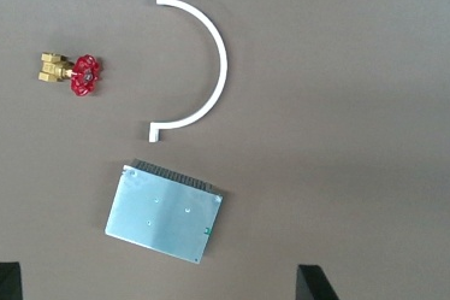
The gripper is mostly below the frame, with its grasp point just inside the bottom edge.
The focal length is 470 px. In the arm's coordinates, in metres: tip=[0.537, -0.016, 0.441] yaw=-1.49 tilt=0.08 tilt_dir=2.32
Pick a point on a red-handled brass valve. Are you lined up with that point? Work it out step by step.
Red-handled brass valve: pixel (83, 72)
Spot straight below the gripper: (201, 116)
Error right in the image ≈ -0.142 m
Error up in the image ≈ 0.057 m
Image right, in the arm's axes = (cos(yaw), sin(yaw)) = (cos(-1.49), sin(-1.49)) = (0.081, -0.997)
Image up, in the arm's axes = (-sin(yaw), cos(yaw)) = (0.997, 0.081)
Move = error right * image right + error up * image up = -0.142 * (0.081, -0.997) + 0.057 * (0.997, 0.081) = (0.045, 0.146) m
New position = tip + move = (0.537, -0.016) + (0.045, 0.146) = (0.582, 0.130) m
Length of the move = sqrt(0.045^2 + 0.146^2) = 0.153 m
Lined up (within 0.02 m)? 0.153 >= 0.02, so no
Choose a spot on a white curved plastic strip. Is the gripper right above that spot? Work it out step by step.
White curved plastic strip: pixel (155, 127)
Spot straight below the gripper: (201, 116)
Error right in the image ≈ -0.057 m
Error up in the image ≈ -0.013 m
Image right, in the arm's axes = (cos(yaw), sin(yaw)) = (cos(-1.49), sin(-1.49)) = (0.081, -0.997)
Image up, in the arm's axes = (-sin(yaw), cos(yaw)) = (0.997, 0.081)
Move = error right * image right + error up * image up = -0.057 * (0.081, -0.997) + (-0.013) * (0.997, 0.081) = (-0.018, 0.056) m
New position = tip + move = (0.537, -0.016) + (-0.018, 0.056) = (0.519, 0.040) m
Length of the move = sqrt((-0.018)^2 + 0.056^2) = 0.059 m
Lined up (within 0.02 m)? 0.059 >= 0.02, so no
